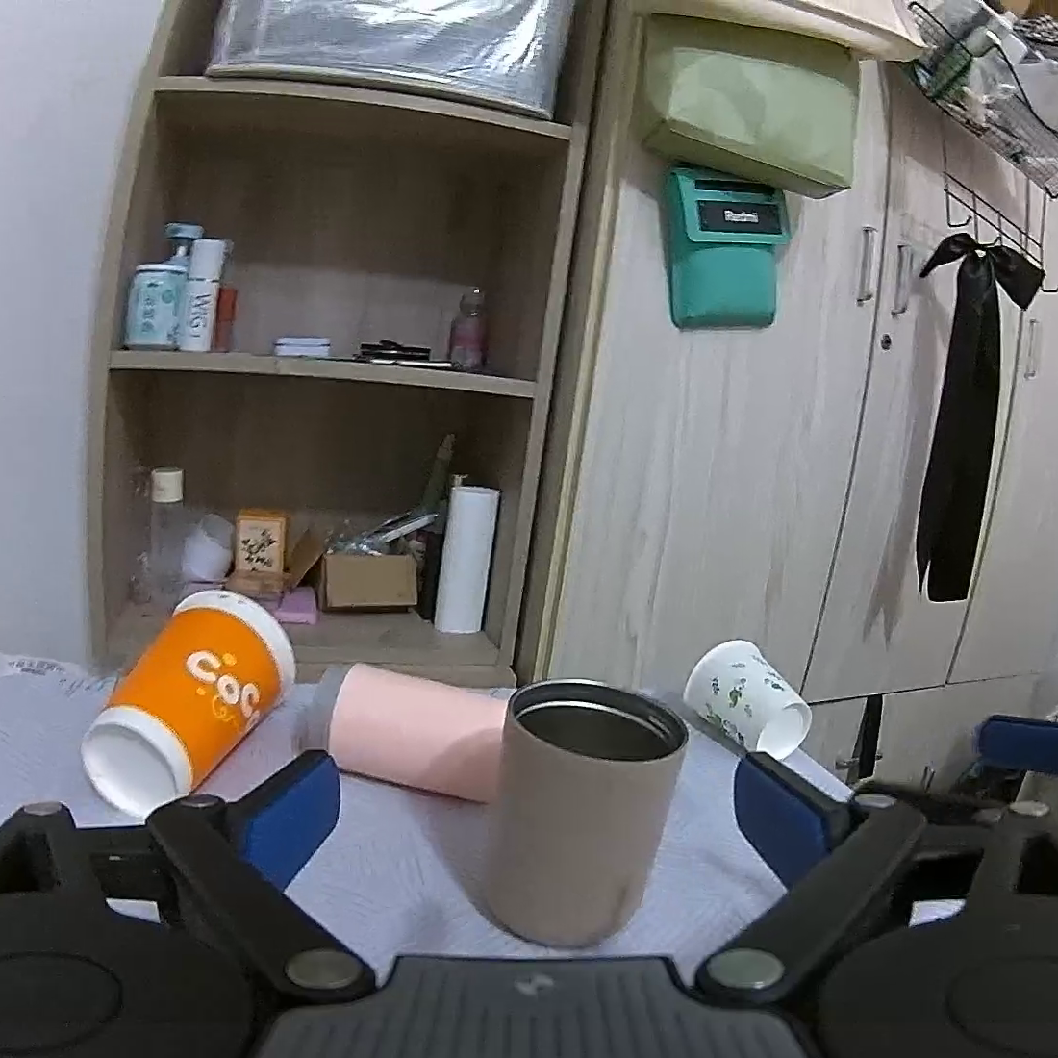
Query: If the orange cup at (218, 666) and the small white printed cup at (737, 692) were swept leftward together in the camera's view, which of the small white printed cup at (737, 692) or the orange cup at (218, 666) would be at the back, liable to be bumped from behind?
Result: the small white printed cup
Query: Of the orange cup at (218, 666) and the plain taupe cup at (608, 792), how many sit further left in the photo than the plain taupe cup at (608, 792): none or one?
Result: one
